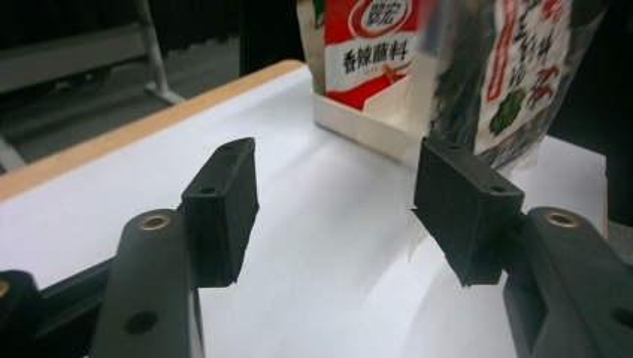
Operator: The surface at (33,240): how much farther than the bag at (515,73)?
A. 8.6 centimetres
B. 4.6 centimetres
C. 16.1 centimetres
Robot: A.
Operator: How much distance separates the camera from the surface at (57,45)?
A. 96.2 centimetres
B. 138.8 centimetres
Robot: B.
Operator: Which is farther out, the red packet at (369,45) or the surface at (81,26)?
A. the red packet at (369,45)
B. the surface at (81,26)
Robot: B.
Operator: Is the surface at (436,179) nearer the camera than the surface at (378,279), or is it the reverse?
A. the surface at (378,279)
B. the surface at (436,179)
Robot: B.
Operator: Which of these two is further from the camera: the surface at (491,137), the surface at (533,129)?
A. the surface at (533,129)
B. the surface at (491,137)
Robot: A.
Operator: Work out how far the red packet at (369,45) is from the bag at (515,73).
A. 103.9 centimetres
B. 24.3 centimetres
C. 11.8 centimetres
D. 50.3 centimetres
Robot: B.
